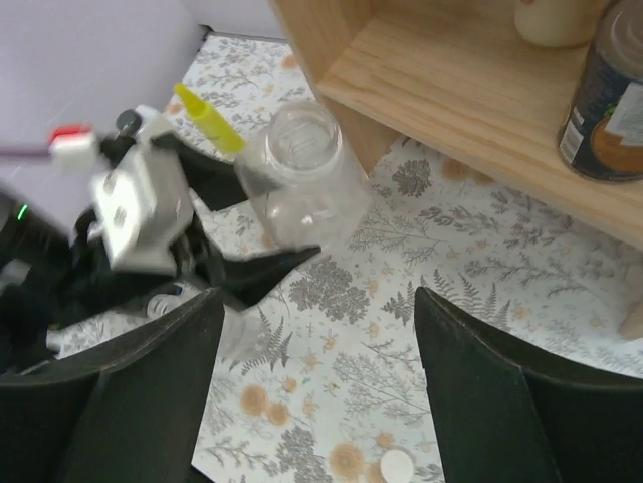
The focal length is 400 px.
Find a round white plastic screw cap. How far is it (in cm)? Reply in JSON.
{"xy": [396, 463], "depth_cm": 45.8}
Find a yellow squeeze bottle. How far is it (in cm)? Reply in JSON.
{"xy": [211, 123], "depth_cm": 53.3}
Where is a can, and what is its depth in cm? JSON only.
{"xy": [601, 133], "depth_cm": 24.6}
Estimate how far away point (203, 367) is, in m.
0.124
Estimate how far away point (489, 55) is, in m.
0.358
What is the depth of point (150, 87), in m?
0.823
